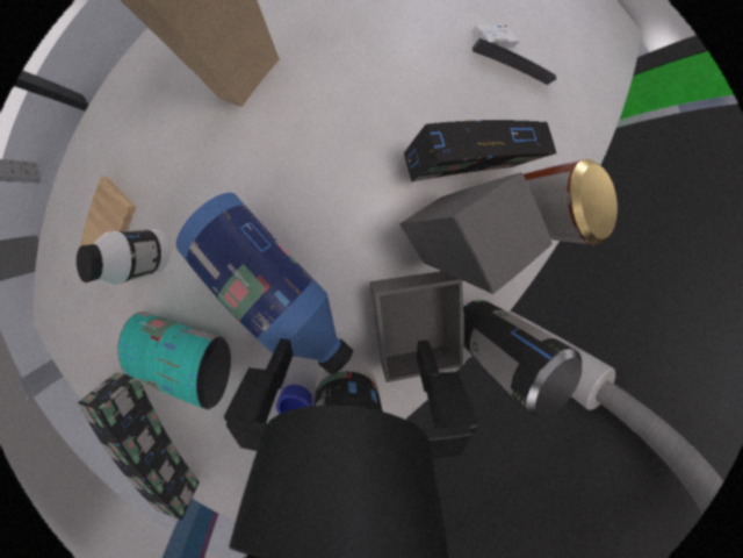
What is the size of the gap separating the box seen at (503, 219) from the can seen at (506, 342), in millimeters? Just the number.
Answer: 60
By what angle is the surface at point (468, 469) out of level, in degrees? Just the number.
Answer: 90
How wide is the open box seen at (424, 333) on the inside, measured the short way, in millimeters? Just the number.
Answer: 66
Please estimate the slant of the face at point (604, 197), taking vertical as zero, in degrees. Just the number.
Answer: 90
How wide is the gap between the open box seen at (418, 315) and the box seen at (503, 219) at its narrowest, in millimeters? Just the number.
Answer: 10
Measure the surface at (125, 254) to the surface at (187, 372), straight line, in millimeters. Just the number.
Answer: 114
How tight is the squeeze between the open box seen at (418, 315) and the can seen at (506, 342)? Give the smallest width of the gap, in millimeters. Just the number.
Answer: 7
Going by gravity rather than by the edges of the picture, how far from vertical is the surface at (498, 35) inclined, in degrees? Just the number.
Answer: 89
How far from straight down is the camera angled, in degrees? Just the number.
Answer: 12
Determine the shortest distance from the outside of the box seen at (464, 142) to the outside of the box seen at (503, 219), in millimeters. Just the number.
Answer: 19
